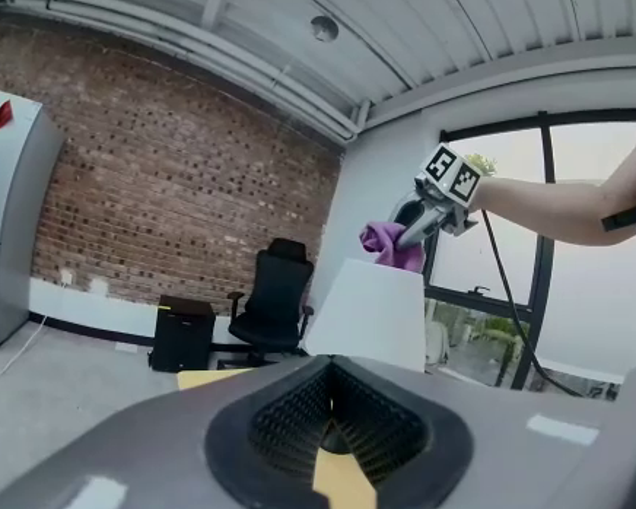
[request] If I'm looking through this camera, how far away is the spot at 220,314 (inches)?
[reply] 76.7
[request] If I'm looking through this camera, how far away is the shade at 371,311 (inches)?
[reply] 12.5
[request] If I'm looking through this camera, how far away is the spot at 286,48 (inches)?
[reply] 62.0
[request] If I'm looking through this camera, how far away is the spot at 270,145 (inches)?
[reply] 80.0
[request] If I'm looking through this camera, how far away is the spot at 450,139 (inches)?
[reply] 69.1
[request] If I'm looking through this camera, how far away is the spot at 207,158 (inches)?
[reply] 67.9
